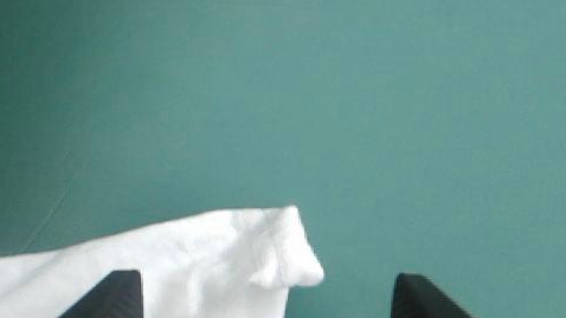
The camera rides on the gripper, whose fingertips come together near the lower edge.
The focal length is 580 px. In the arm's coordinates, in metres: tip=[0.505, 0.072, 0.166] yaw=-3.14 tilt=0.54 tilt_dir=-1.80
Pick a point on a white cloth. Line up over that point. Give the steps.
White cloth: pixel (219, 271)
Spot straight below the gripper: (235, 291)
Error right in the image ≈ -0.006 m
Error up in the image ≈ 0.007 m
Image right, in the arm's axes = (cos(yaw), sin(yaw)) = (cos(-3.14), sin(-3.14)) = (-1.000, -0.002)
Image up, in the arm's axes = (-sin(yaw), cos(yaw)) = (0.002, -1.000)
Move = error right · image right + error up · image up = -0.006 · (-1.000, -0.002) + 0.007 · (0.002, -1.000) = (0.006, -0.007) m
Goal = tip + move = (0.505, 0.072) + (0.006, -0.007) = (0.511, 0.065) m
Length of the move = √(0.006² + (-0.007)²) = 0.009 m
Lined up before moving (within 0.02 m)? 0.009 < 0.02, so yes
